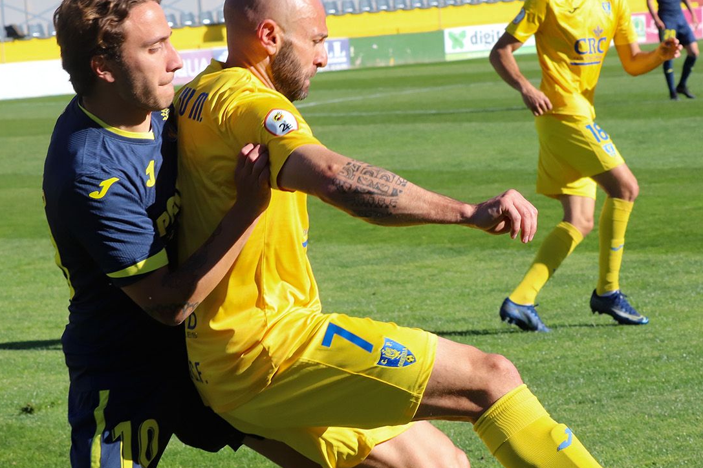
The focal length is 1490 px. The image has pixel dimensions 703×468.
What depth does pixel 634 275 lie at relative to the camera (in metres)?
9.97

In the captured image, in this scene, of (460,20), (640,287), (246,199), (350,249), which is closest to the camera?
(246,199)

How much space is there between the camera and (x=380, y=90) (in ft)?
100

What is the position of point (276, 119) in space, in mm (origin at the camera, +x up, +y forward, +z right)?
(248, 3259, -163)

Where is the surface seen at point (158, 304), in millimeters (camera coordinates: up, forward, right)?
(-160, 3370, -438)

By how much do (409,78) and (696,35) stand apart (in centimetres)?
1121

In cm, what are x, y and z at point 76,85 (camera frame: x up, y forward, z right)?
(34, 341, -63)

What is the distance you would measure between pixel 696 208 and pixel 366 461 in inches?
378

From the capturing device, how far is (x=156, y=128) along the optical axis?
359cm

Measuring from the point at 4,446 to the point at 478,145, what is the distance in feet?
41.6

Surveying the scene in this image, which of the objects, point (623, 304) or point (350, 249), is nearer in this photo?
point (623, 304)

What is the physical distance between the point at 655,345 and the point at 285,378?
469cm

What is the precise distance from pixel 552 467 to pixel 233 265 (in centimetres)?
88

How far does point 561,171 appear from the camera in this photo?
8.65 meters

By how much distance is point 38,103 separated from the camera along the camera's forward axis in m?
33.4

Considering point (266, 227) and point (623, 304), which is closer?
point (266, 227)

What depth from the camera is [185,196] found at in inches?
140

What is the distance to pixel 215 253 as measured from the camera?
10.9 ft

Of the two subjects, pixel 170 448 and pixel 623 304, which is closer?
pixel 170 448

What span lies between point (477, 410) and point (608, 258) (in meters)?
5.18

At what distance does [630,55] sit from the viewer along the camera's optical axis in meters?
8.80

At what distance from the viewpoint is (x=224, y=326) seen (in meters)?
3.43

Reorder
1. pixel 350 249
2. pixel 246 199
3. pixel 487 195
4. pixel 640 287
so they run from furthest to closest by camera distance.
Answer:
1. pixel 487 195
2. pixel 350 249
3. pixel 640 287
4. pixel 246 199
